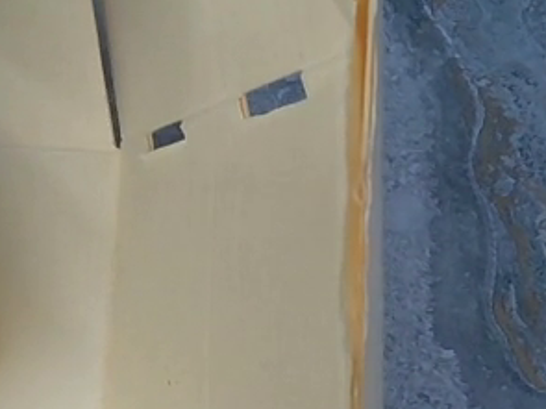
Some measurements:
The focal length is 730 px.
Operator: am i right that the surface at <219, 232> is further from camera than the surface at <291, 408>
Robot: yes
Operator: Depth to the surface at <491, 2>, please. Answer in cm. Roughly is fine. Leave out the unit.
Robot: 20
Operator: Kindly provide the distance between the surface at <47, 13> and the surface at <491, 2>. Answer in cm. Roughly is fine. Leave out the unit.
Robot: 12
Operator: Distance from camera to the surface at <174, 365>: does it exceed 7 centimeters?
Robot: yes
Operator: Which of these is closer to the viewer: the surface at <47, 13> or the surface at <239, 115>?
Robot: surface at <239, 115>
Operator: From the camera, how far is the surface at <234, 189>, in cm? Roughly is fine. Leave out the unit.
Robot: 15
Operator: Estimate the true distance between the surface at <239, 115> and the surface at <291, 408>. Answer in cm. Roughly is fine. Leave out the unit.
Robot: 6
